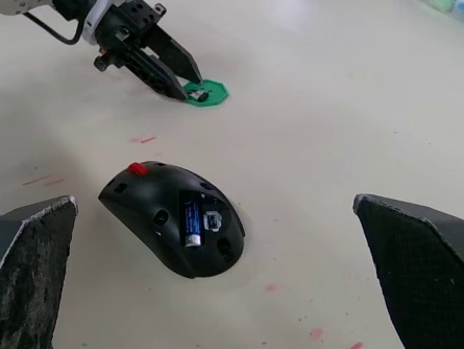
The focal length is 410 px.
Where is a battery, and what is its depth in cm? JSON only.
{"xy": [193, 214], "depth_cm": 25.3}
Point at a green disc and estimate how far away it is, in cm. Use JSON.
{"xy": [212, 92], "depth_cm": 40.7}
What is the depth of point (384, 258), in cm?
9.1
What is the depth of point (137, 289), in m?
0.245
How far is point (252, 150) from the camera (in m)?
0.340
